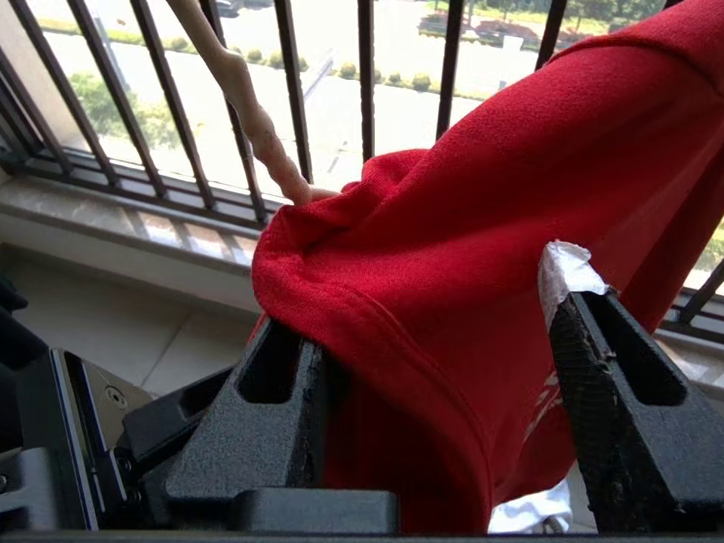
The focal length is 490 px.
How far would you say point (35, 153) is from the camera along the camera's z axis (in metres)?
1.364

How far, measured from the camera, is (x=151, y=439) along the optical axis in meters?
0.157

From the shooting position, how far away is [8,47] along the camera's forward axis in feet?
3.924

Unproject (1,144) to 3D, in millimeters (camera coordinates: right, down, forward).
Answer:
(-929, -329, 1330)

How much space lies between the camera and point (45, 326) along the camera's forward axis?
1.362 m

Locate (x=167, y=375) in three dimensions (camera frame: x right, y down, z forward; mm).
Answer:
(-477, 257, 1248)

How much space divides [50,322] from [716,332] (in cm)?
159.5

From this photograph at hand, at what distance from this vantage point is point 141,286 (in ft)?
4.713

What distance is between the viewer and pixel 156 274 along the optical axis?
1.402 meters

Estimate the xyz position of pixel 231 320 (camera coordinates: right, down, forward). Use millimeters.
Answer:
(-348, 133, 1347)

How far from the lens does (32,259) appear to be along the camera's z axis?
60.00 inches

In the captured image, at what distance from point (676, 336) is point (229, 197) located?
3.387 feet

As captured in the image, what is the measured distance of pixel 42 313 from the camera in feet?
4.560

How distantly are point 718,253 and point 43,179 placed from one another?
1.590m

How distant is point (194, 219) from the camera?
1222 mm

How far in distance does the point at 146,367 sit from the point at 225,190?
0.487 m
